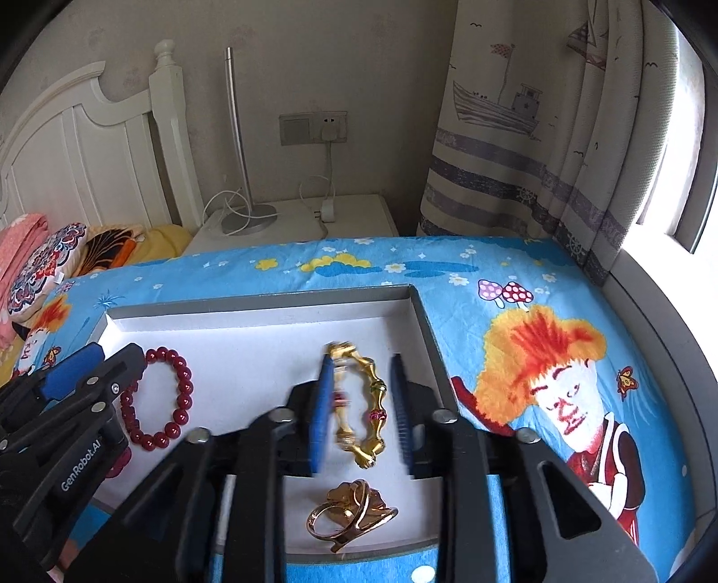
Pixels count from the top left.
Looking through the camera, the surface at x=261, y=200 is about 741 mm away.
The camera's distance to the surface at x=348, y=319 comes out to 216 mm.
The surface at x=187, y=259 and the surface at x=348, y=319 sit about 215 mm from each other.
Relative to the surface at x=587, y=381, the surface at x=401, y=70 is further back by 363 mm.
Comparing the surface at x=586, y=324 with the surface at x=495, y=217, the object at greater depth is the surface at x=495, y=217.
Judging by eye, the surface at x=187, y=259 is 280 mm from the camera.
The surface at x=586, y=324 lies at a distance from the surface at x=401, y=70 of about 697 mm.
Measured in 3D, the distance from the surface at x=261, y=200 to the surface at x=587, y=381 is 826 mm.
